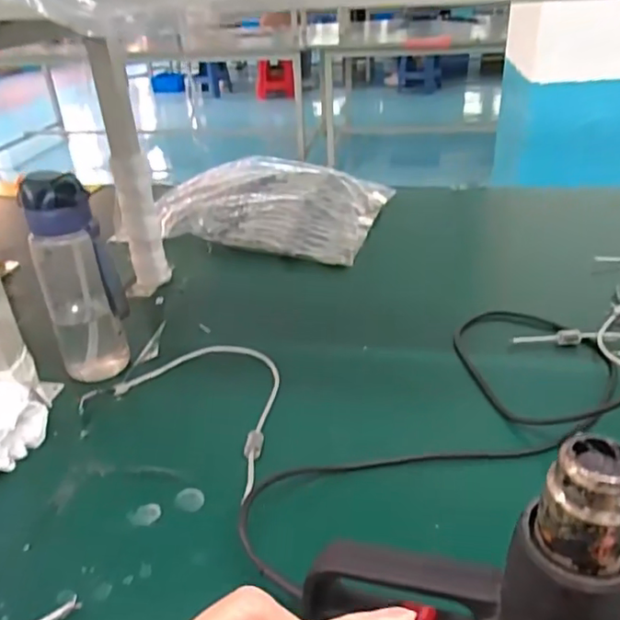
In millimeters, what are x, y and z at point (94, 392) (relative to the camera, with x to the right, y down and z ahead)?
(-233, 89, 619)

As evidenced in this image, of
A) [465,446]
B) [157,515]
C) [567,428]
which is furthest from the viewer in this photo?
[465,446]

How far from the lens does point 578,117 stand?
5.784 ft

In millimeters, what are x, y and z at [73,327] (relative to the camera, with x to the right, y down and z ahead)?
(-275, 20, 666)

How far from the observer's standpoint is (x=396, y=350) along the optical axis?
706 mm

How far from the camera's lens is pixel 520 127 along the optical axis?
6.148ft

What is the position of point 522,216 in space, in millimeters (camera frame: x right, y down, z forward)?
(743, -327, 2007)

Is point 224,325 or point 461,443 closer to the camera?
point 461,443

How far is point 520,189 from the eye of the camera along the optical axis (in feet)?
6.488

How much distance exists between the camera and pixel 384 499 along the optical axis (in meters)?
0.507

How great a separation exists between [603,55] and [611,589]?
175.2cm

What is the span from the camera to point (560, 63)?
1636mm

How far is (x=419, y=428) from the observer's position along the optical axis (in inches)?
26.25

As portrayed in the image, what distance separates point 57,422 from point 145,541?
0.642 ft

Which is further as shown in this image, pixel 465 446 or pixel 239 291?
pixel 239 291

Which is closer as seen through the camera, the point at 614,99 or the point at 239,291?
the point at 239,291

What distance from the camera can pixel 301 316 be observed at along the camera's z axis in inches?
30.26

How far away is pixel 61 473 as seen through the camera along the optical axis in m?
0.547

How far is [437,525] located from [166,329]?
17.23 inches

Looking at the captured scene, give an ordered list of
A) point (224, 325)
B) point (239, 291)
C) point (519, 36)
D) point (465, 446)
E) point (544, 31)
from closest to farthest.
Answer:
point (465, 446), point (224, 325), point (239, 291), point (544, 31), point (519, 36)

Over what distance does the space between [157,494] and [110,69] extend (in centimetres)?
52.9

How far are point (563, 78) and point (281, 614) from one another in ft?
5.948
